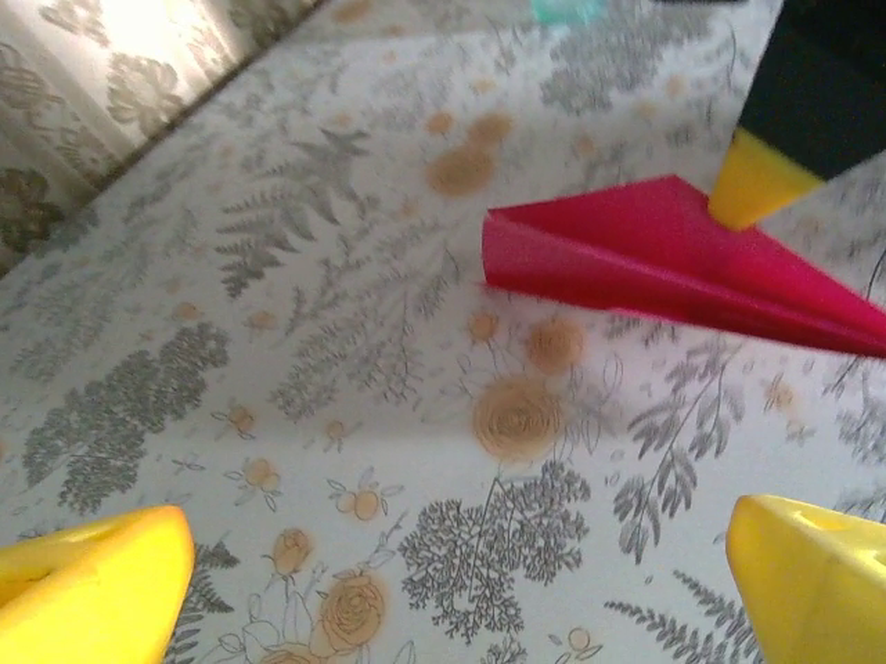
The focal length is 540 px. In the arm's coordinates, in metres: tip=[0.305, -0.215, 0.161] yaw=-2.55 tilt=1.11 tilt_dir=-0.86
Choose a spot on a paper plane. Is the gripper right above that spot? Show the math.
Paper plane: at (651, 256)
Going straight down, the gripper lands at: (543, 635)
Error right in the image ~ 0.064 m
Error up in the image ~ 0.123 m
Image right, in the arm's axes = (cos(yaw), sin(yaw)) = (cos(-2.55), sin(-2.55)) = (-0.830, -0.558)
Image up, in the arm's axes = (-sin(yaw), cos(yaw)) = (0.558, -0.830)
Move = error right * image right + error up * image up = 0.064 * (-0.830, -0.558) + 0.123 * (0.558, -0.830) = (0.016, -0.138) m
New position = tip + move = (0.305, -0.215) + (0.016, -0.138) = (0.321, -0.353) m
Length of the move = sqrt(0.016**2 + (-0.138)**2) = 0.139 m
Lined up (within 0.02 m)? 0.139 >= 0.02, so no
